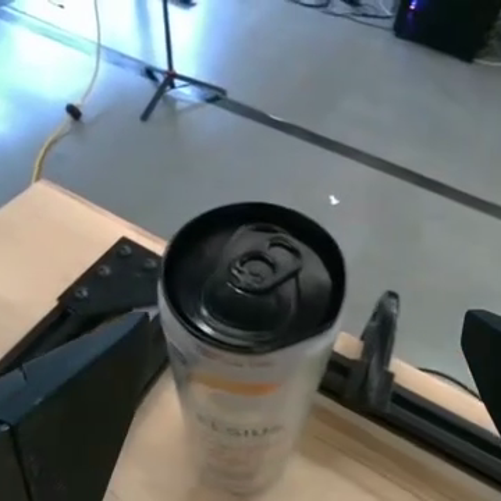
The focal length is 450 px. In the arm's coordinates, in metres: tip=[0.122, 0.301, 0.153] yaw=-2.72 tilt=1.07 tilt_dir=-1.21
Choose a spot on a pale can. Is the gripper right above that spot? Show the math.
Pale can: at (247, 354)
Going straight down, the gripper lands at: (299, 370)
Offset right in the picture ≈ -0.015 m
Offset up in the picture ≈ 0.000 m
Picture right, in the arm's axes = (cos(yaw), sin(yaw)) = (cos(-2.72), sin(-2.72)) = (-0.912, -0.409)
Picture up, in the arm's axes = (-sin(yaw), cos(yaw)) = (0.409, -0.912)
Move = offset right * picture right + offset up * picture up = -0.015 * (-0.912, -0.409) + 0.000 * (0.409, -0.912) = (0.014, 0.006) m
Goal = tip + move = (0.122, 0.301) + (0.014, 0.006) = (0.136, 0.307) m
Distance to move = sqrt(0.014^2 + 0.006^2) = 0.015 m
Lined up (within 0.02 m)? 0.015 < 0.02, so yes
